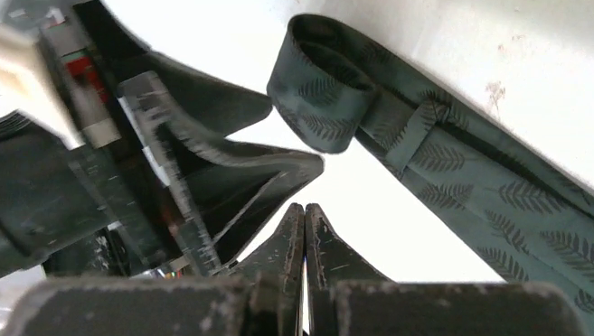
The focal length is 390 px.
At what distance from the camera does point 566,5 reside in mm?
180

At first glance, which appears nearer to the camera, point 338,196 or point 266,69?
point 338,196

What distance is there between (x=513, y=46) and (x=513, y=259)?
117 mm

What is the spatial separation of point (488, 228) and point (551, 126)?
0.07 meters

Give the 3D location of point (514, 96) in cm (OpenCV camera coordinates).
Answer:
(11.7, -3.8, 20.4)

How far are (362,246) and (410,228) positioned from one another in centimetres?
4.6

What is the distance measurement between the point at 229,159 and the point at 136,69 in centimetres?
7.4

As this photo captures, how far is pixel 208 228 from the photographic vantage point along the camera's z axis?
0.567 feet

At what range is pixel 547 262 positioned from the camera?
201mm

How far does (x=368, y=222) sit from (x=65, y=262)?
0.977 feet

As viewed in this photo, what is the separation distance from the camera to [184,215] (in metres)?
0.15

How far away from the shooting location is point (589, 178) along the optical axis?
189mm

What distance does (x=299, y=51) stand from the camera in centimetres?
24.1

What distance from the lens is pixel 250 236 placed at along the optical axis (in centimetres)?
19.6

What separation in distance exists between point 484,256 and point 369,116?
11.1cm

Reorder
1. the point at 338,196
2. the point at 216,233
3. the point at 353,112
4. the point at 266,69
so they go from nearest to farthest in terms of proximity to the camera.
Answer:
the point at 216,233
the point at 353,112
the point at 338,196
the point at 266,69

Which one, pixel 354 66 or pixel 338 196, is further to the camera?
pixel 338 196

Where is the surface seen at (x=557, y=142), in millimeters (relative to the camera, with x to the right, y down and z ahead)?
(134, -13, 195)

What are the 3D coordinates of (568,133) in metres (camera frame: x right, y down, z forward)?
(0.137, -0.018, 0.191)

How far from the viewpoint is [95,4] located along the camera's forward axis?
0.16m

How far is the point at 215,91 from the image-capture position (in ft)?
0.72

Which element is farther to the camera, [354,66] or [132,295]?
[354,66]

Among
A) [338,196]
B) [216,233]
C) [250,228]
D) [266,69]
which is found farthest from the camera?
[266,69]
